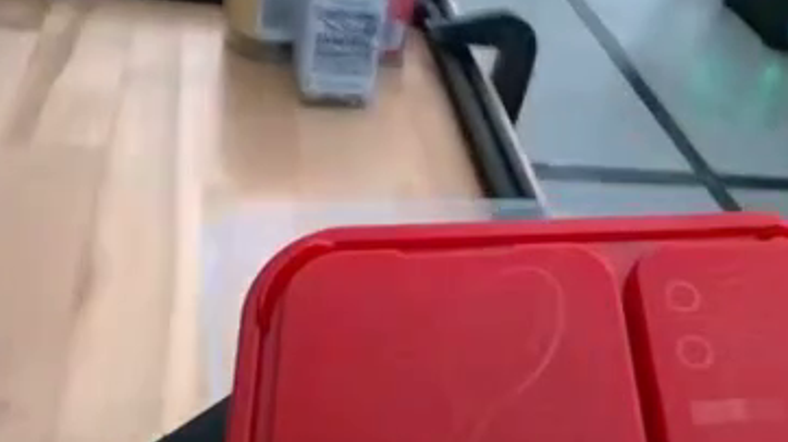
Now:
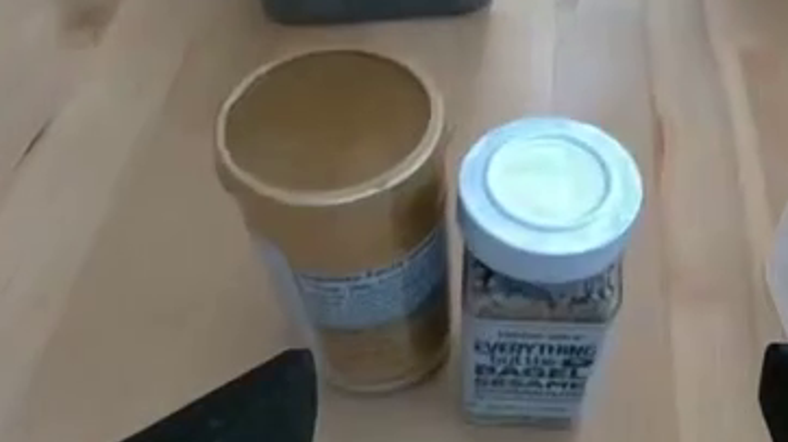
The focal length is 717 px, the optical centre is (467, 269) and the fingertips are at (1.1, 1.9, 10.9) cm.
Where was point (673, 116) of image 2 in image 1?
[110, 261]
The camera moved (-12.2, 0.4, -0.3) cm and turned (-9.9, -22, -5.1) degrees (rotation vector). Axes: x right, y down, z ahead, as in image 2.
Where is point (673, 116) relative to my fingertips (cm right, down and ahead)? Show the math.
Same point in image 1: (110, 261)
Lens distortion: small
Corrected for the turn = (110, 261) rotated by (9.9, 22, 5.1) degrees = (415, 124)
Shift in x = 415 - 673 = -258 px
Pixels from centre = 415 - 467 = -52 px
Depth = (focal length · move right - pixels from centre · move ahead) / shift = (717 · (-12.2) - (-52) · (-0.3)) / (-258) = (-8747.4 - 15.6) / (-258) = -8763 / (-258) = 34.0 cm
Right of the camera = (x - centre x) · depth / focal length = (673 - 467) · 34.0 / 717 = 9.8 cm
Down from the camera = (y - centre y) · depth / focal length = (116 - 269) · 34.0 / 717 = -7.3 cm
From the fingertips = (right, down, depth) - fingertips = (9.8, -7.3, 34.0) - (1.1, 1.9, 10.9) = (8.7, -9.2, 23.1) cm
Is that point where the fingertips would close? no
